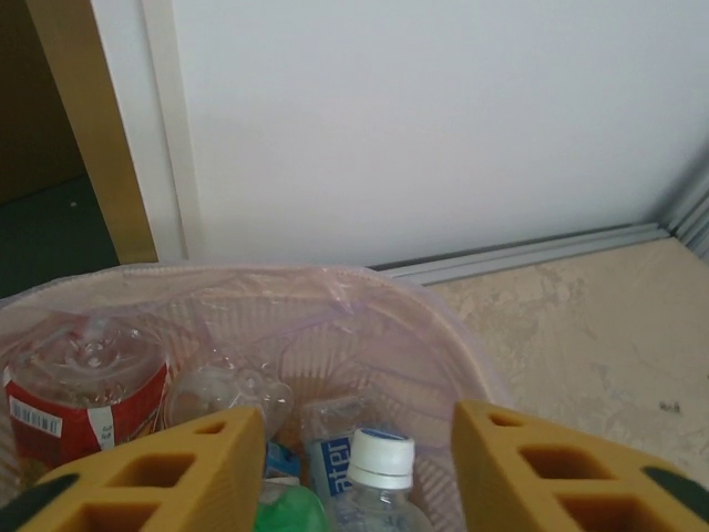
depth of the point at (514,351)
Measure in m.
It's about 0.594 meters away.

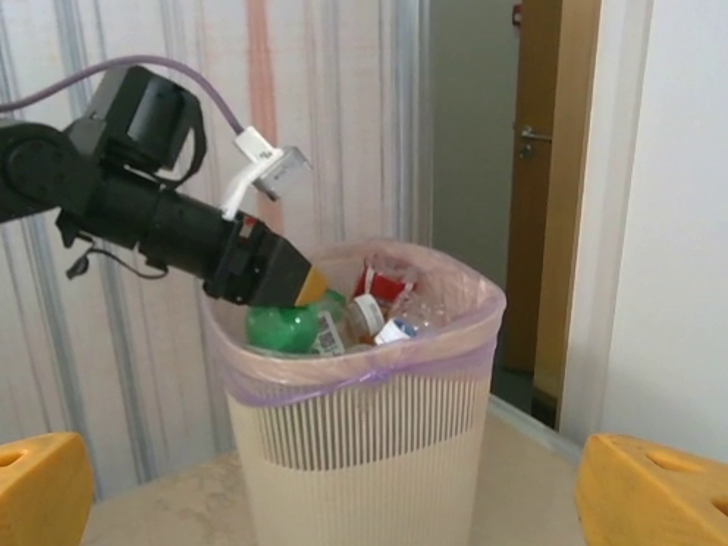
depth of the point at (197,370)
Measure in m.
It's about 0.808 meters away.

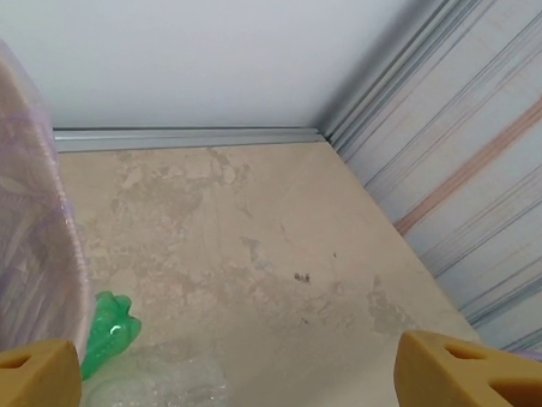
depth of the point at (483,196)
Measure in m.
It's about 0.907 meters away.

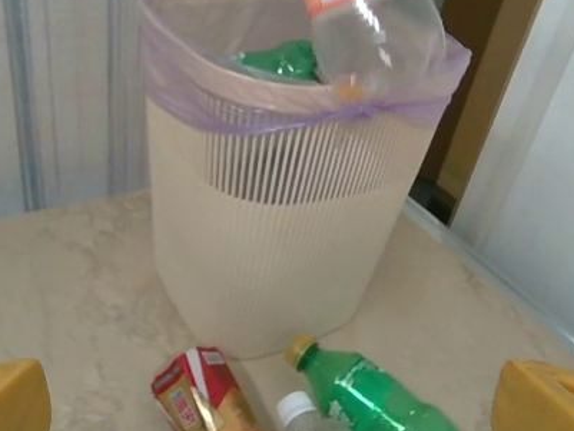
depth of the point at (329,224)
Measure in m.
It's about 0.468 meters away.

